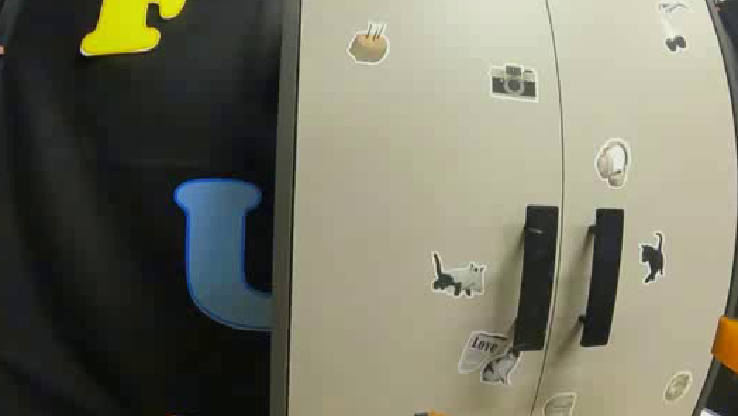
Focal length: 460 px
Measured from the camera, the cabinet near (497, 219) is 396 millimeters away.
Measured from the camera, point (548, 103) is 398 millimeters away.
Measured from the camera, point (69, 223) is 697 millimeters away.
